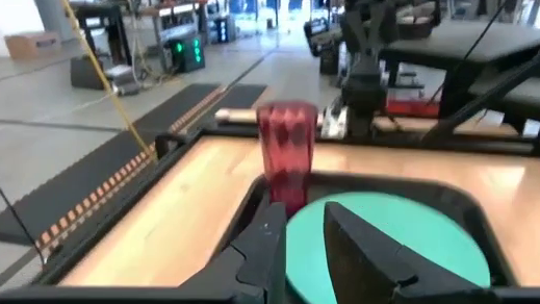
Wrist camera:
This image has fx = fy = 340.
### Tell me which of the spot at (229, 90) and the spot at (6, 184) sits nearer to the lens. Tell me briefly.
The spot at (6, 184) is nearer the lens.

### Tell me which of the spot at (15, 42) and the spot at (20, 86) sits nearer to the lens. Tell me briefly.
The spot at (20, 86) is nearer the lens.

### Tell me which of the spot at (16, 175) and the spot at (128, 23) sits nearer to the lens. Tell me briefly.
The spot at (16, 175) is nearer the lens.

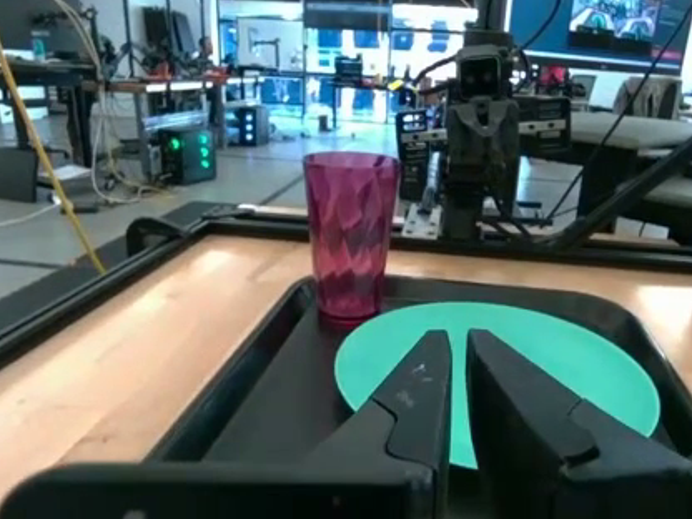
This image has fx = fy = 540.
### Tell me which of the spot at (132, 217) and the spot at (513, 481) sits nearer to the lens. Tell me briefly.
The spot at (513, 481) is nearer the lens.

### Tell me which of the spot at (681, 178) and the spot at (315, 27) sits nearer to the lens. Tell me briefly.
The spot at (681, 178) is nearer the lens.

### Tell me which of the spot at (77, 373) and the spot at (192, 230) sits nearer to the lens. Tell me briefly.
The spot at (77, 373) is nearer the lens.

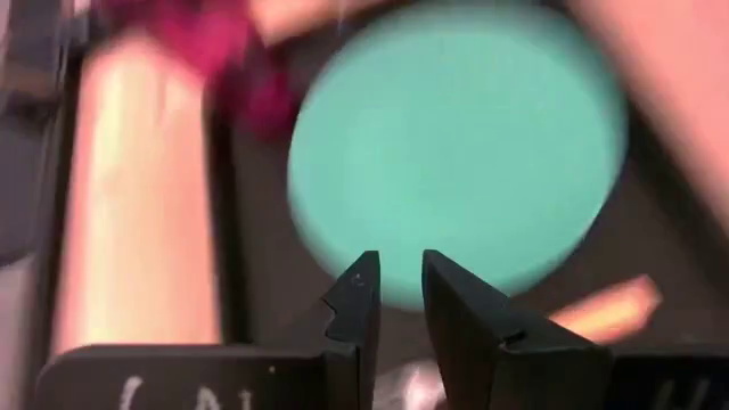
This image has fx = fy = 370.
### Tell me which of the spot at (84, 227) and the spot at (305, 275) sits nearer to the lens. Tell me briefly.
The spot at (305, 275) is nearer the lens.

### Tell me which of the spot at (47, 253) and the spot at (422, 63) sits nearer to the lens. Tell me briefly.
The spot at (422, 63) is nearer the lens.

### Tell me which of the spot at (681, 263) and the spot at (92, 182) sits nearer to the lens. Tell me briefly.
The spot at (681, 263) is nearer the lens.

